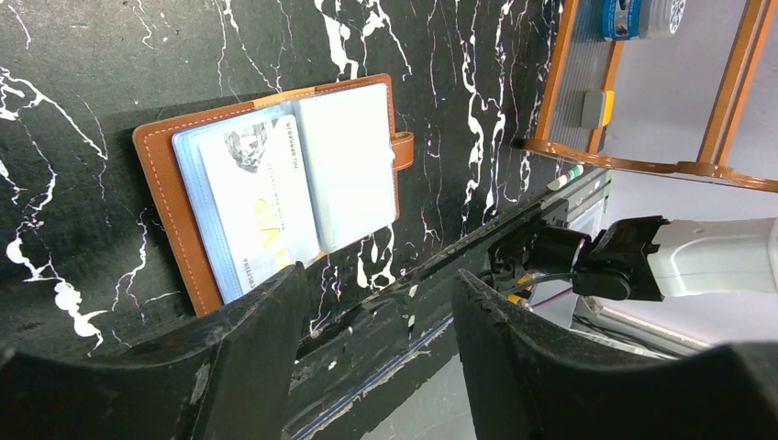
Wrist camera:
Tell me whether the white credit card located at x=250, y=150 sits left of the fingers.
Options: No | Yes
Yes
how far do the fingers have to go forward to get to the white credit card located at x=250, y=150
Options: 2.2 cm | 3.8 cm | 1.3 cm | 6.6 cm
6.6 cm
